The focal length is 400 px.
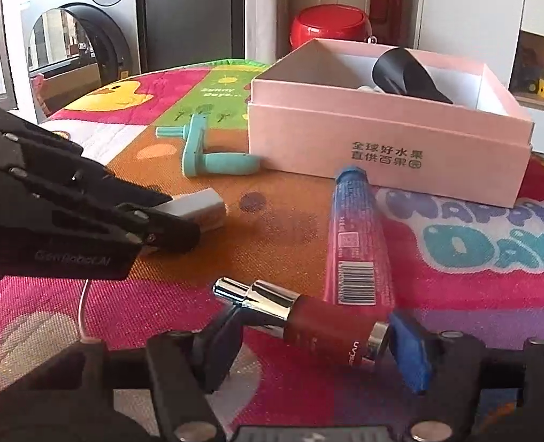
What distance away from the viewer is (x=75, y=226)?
13.8 centimetres

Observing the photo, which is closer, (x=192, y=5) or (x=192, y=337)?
(x=192, y=337)

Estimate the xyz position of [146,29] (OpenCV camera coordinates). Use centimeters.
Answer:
(-43.6, -64.0, 119.2)

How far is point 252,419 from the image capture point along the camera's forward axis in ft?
0.449

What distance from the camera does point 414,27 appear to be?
4.587ft

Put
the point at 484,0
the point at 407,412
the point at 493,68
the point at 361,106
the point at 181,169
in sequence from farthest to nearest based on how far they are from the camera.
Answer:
the point at 493,68, the point at 484,0, the point at 181,169, the point at 361,106, the point at 407,412

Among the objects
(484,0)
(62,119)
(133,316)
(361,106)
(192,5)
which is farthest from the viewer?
(484,0)

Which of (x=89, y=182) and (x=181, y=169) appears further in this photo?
(x=181, y=169)

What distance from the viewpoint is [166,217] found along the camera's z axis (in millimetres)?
194

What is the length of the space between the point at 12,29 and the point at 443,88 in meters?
1.735

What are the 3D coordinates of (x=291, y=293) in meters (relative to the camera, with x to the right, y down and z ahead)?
(0.007, 0.025, 0.137)

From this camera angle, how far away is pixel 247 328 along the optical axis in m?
0.173

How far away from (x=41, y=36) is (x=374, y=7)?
1407mm

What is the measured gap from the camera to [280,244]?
0.223 meters

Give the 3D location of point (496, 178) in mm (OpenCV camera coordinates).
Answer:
(151, -29, 239)

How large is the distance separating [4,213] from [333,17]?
1.180 meters

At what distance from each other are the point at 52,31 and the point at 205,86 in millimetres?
1154

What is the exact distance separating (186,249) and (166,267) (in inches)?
0.58

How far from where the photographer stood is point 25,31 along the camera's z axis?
1.233 metres

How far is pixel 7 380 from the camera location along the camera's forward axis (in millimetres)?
141

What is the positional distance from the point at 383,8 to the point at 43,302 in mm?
1822

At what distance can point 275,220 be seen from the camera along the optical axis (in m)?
0.242

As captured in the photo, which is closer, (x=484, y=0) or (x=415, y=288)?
(x=415, y=288)
